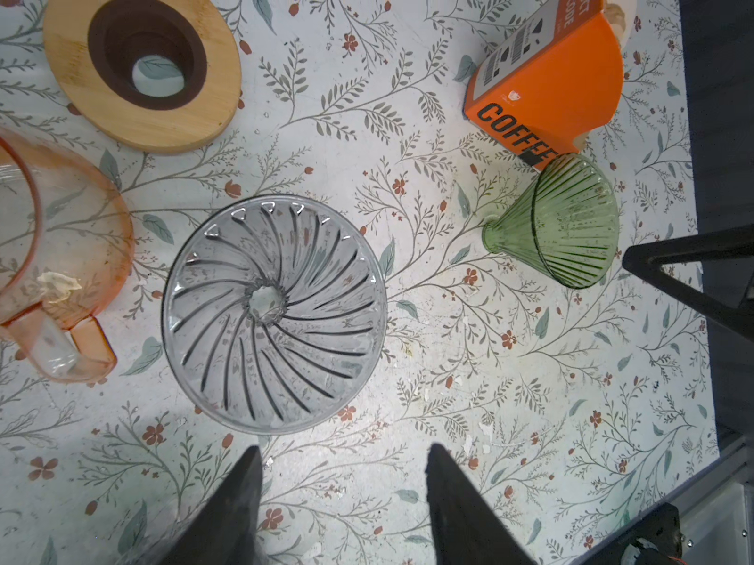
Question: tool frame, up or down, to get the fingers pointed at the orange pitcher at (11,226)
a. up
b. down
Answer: a.

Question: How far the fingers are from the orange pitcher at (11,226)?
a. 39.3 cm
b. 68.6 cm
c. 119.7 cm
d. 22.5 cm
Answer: d.

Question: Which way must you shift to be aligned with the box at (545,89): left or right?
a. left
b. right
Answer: b.

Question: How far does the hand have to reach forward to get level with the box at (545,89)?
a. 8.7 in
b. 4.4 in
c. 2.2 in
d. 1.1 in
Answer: a.

